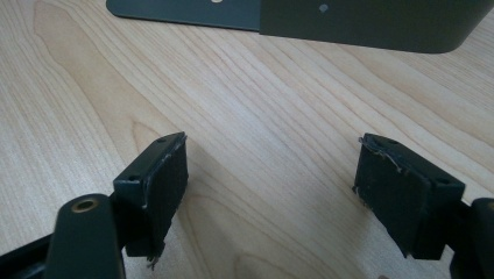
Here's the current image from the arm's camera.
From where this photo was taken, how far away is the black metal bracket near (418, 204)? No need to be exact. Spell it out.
Seven centimetres
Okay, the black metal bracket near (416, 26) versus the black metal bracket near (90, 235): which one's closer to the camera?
The black metal bracket near (90, 235)
